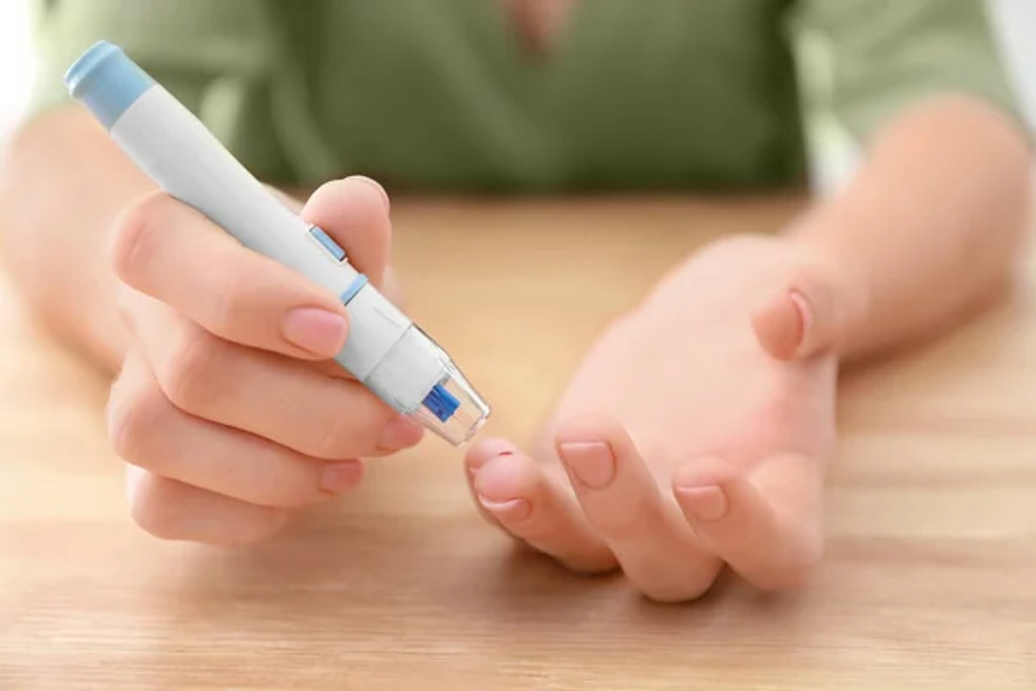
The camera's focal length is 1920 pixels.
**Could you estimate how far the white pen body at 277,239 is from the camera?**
42.4 cm.

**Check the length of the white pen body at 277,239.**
12.0 cm.

